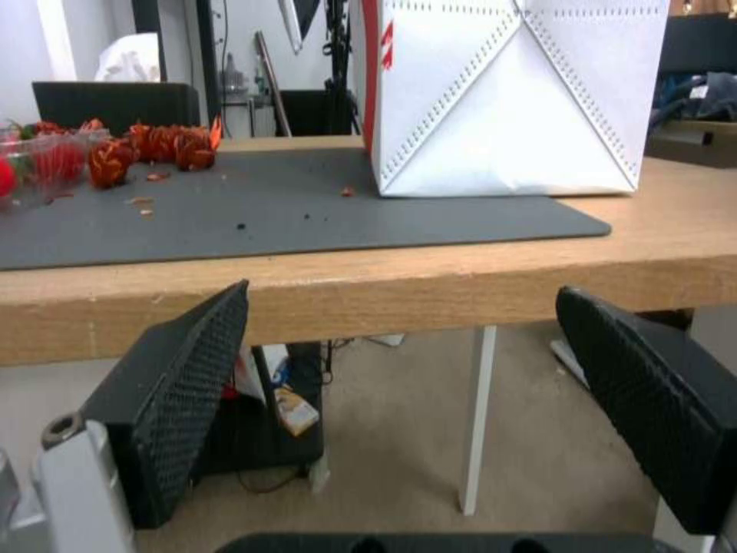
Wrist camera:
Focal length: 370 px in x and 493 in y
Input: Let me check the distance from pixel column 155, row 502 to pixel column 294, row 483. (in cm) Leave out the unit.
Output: 112
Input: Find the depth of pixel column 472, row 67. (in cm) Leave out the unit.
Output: 25
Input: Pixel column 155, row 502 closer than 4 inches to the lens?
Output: yes
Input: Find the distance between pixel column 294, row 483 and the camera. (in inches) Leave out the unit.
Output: 43
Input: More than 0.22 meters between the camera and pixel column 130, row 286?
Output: no
